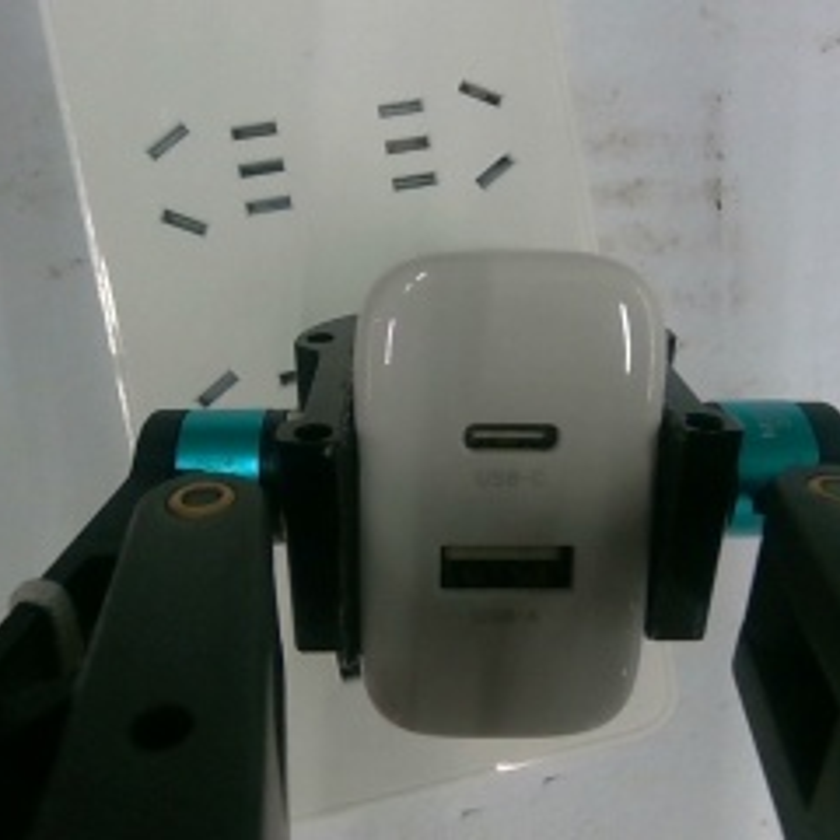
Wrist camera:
The charger has a depth from the camera of 8.9 cm.
To fit around the charger, the fingers should spread 3.4 cm.
The distance between the lens and the power strip is 12.9 cm.
The span of the charger along its longest direction is 5.9 cm.
